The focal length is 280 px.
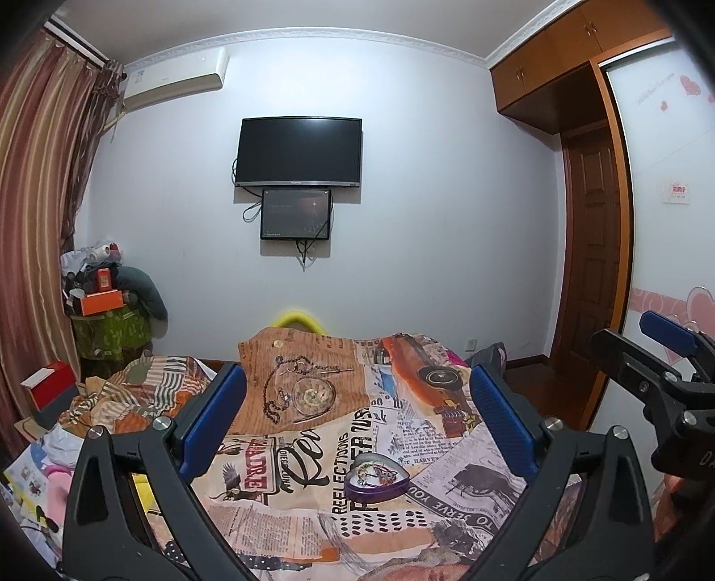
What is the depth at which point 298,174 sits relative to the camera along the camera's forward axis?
1443mm

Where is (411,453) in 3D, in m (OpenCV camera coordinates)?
(0.101, 0.314, 0.446)

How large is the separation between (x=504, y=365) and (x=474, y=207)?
109.4 centimetres

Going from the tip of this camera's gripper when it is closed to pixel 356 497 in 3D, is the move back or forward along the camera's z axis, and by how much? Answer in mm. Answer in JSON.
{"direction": "forward", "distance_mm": 191}

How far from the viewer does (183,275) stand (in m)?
1.486

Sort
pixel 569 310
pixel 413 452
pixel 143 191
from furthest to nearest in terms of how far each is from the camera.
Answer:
1. pixel 569 310
2. pixel 143 191
3. pixel 413 452

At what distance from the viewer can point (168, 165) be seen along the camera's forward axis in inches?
53.19

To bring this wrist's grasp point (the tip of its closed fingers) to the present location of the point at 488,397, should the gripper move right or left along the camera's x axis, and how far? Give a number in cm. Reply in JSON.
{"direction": "right", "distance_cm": 5.3}

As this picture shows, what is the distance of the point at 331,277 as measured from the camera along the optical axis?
164.3 cm

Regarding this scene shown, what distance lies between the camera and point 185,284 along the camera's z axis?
4.910 ft

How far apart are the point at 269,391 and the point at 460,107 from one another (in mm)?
2068

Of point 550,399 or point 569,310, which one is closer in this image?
point 550,399

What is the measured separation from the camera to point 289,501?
0.325 metres

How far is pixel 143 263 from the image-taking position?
1.415 m

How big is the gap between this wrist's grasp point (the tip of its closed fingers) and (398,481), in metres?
0.348

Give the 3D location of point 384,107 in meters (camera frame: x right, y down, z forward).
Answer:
(0.166, -1.177, 1.507)

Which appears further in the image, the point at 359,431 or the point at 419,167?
the point at 419,167

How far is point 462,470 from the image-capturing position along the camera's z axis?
0.381m

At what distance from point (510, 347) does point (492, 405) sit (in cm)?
225.3

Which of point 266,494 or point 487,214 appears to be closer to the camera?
point 266,494

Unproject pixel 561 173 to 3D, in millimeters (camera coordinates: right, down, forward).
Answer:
(1736, -977, 1724)

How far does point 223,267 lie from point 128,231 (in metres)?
0.816

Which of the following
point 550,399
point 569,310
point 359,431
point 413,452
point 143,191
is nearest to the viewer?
point 413,452

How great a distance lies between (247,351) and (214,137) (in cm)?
140.2

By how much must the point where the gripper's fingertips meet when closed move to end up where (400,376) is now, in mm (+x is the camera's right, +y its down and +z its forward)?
(144, 266, 767)

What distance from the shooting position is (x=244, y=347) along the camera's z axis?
32.70 inches

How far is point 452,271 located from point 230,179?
153.9cm
